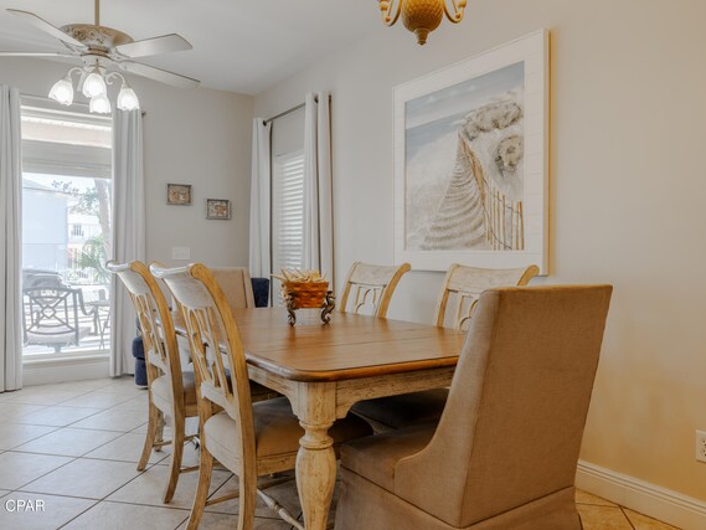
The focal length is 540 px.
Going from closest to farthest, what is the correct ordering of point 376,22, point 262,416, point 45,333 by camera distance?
point 262,416 → point 376,22 → point 45,333

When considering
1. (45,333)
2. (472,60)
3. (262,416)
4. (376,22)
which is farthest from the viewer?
(45,333)

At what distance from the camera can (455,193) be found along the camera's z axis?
123 inches

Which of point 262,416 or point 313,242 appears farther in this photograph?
point 313,242

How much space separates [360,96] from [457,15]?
194 cm

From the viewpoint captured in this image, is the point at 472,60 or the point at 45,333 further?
the point at 45,333

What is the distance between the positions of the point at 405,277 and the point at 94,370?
294cm

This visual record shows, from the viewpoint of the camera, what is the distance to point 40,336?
457 centimetres

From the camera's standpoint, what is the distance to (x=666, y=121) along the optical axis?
7.09 ft

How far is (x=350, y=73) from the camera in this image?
404 centimetres

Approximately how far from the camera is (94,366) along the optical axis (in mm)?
4681

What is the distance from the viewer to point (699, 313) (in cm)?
207

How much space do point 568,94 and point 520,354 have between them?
69.1 inches

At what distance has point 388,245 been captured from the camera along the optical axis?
12.1 ft

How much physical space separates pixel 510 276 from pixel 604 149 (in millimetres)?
751

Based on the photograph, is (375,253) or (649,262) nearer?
(649,262)

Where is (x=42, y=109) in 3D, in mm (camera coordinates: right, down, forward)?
(-2558, -1279, 4454)

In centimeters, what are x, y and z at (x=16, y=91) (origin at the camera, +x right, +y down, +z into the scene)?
(-261, -135, 419)

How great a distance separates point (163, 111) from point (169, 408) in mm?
3423

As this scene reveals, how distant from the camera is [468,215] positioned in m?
3.04

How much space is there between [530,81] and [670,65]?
0.66 meters

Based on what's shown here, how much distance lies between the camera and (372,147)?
381cm

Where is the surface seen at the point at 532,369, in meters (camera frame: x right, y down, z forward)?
(0.43, 0.25, 1.28)
